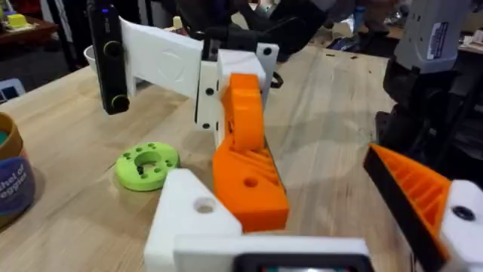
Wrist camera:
[request] Tell me the distance from the viewpoint to the round green disc @ <146, 162>. No need to be exact.
[reply] 414 mm, roughly.
[request] What's the actual width across the round green disc @ <146, 162>? No need to be exact.
[reply] Just about 86 mm.
